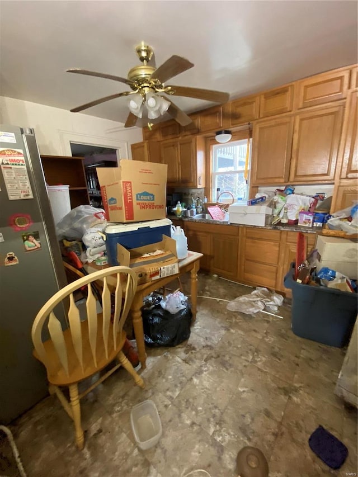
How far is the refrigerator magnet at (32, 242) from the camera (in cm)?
103.3
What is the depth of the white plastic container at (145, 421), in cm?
108.3
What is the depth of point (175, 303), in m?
1.789
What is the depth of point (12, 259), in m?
0.978
